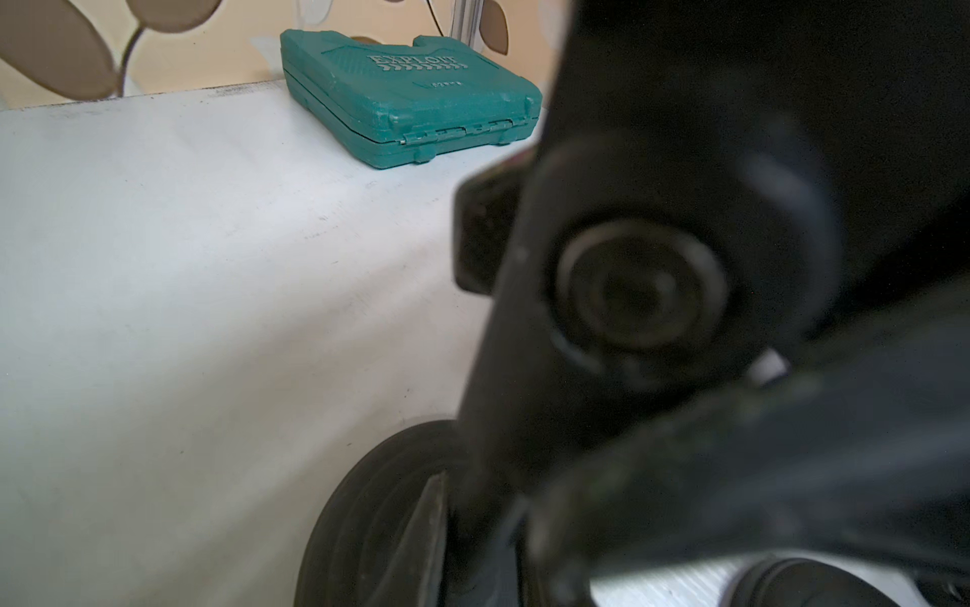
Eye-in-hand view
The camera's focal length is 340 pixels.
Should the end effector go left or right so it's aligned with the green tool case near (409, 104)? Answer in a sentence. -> For the green tool case near (409, 104), it's left.
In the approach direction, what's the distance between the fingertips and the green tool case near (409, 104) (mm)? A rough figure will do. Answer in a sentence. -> I'd say 281 millimetres.
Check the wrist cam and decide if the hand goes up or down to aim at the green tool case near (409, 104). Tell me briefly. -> Up, as the camera sees it.
